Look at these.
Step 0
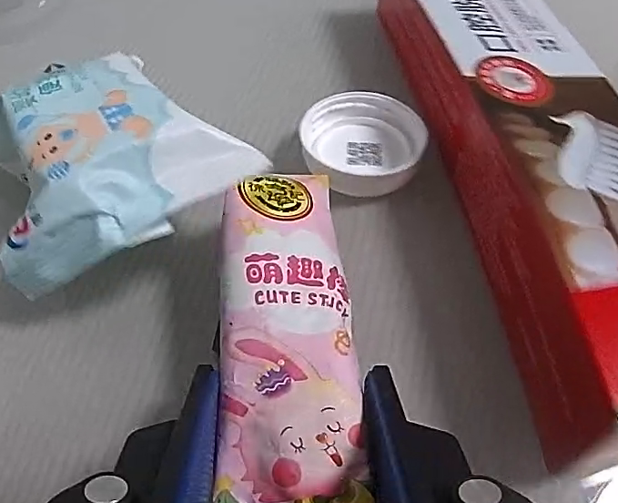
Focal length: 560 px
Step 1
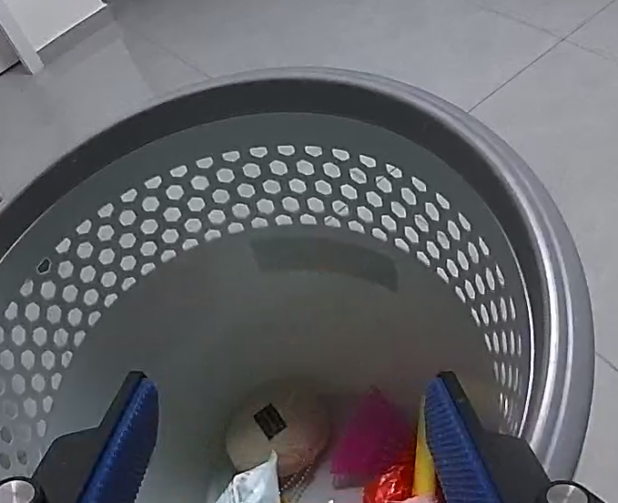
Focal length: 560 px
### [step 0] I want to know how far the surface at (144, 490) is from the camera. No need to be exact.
8 centimeters.

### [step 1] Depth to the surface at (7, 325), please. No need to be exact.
24 centimeters.

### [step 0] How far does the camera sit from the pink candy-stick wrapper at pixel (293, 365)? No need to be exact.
11 centimeters.

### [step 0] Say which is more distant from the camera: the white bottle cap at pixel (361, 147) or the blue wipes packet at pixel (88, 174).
The white bottle cap.

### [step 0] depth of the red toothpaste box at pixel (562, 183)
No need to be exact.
13 centimeters.

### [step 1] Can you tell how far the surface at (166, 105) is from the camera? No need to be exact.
25 centimeters.

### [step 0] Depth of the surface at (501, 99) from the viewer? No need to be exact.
15 centimeters.

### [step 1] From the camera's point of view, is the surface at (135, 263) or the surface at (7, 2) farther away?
The surface at (7, 2).

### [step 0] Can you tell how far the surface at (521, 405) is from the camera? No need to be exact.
13 centimeters.

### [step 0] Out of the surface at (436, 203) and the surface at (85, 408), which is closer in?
The surface at (85, 408).

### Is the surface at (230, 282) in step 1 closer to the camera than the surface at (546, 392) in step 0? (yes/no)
No.

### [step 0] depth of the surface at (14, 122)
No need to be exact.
15 centimeters.

